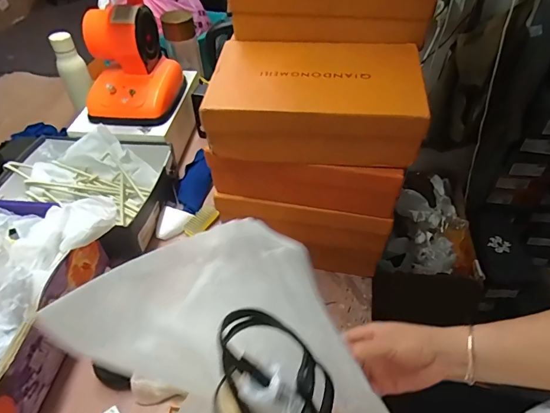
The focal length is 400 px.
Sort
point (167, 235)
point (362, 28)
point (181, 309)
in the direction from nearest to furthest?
1. point (181, 309)
2. point (362, 28)
3. point (167, 235)

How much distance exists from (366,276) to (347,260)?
0.186 ft

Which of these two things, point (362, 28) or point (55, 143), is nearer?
point (362, 28)

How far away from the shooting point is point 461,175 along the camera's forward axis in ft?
4.32

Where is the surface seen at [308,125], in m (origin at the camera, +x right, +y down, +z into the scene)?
(0.042, -0.102, 0.504)

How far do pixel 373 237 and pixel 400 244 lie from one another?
62.5 centimetres

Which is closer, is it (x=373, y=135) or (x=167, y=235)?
(x=373, y=135)

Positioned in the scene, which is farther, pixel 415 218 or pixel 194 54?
pixel 415 218

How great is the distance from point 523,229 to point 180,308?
4.943 feet

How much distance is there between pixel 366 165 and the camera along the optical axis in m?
0.55

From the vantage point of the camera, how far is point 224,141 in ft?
1.79

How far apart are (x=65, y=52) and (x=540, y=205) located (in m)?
1.50

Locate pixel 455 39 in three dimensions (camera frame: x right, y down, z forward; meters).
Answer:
(0.486, -0.449, 1.062)

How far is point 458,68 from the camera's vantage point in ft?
3.32

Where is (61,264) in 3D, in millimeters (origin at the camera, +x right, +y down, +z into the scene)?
(-326, 89, 626)

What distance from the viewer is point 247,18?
0.59 m

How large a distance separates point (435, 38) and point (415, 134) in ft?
2.08

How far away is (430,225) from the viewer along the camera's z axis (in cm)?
124.6

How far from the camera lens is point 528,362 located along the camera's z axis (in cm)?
39.5

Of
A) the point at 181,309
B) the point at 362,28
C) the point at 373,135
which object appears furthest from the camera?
the point at 362,28

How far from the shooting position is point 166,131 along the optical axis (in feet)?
2.93

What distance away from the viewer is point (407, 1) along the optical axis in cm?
54.6

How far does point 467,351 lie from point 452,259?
0.80 metres
